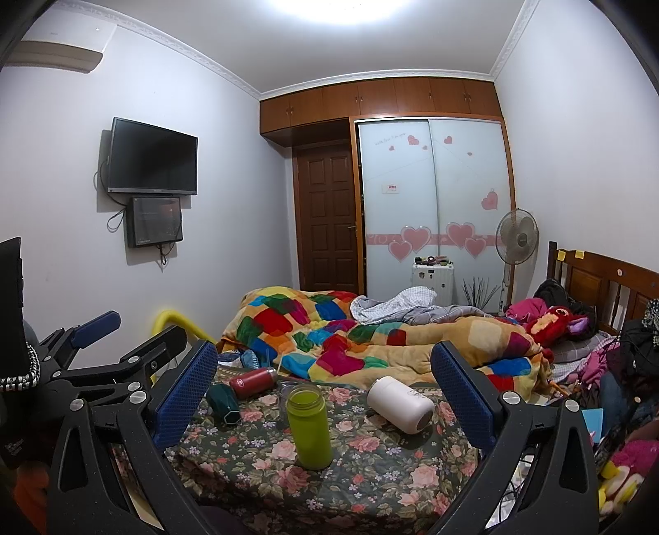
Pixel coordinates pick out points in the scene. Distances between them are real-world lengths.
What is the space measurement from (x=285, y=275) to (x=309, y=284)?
1.141 ft

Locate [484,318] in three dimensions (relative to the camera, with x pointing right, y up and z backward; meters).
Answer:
(0.602, -0.170, -0.792)

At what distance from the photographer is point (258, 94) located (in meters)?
2.265

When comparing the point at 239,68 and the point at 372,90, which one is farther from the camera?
the point at 372,90

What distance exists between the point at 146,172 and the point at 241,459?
147.4 centimetres

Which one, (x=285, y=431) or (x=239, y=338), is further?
(x=239, y=338)

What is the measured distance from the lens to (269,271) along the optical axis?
2764 mm

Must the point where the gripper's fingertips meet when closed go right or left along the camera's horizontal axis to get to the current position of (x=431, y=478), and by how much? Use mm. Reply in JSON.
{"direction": "right", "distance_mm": 189}

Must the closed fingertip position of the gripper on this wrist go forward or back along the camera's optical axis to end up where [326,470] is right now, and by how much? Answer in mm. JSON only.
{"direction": "forward", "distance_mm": 228}

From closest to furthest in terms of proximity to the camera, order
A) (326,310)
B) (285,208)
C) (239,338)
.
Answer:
(239,338)
(326,310)
(285,208)

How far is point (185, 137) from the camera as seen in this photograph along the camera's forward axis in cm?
138.6

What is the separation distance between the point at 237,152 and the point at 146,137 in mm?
1099

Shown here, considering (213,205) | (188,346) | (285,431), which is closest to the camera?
(285,431)

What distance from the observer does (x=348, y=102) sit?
2.116 m

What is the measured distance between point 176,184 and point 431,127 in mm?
2197

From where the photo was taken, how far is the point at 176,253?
4.953 feet

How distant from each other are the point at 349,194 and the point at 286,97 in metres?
1.365

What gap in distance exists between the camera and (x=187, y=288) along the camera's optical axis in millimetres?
1606

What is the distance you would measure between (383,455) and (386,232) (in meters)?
2.111

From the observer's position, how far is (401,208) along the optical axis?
2.212 meters

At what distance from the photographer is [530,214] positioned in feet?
4.552

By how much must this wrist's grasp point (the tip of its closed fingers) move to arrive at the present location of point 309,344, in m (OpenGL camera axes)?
(-0.052, -0.270, -0.930)

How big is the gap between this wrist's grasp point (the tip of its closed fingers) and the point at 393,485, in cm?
38.9

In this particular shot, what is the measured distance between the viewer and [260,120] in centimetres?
242.5

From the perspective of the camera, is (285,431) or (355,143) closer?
(285,431)

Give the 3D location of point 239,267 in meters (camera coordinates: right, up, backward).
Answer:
(-0.746, 0.042, -2.229)

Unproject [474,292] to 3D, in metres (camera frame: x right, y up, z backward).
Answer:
(1.423, -0.191, -2.066)
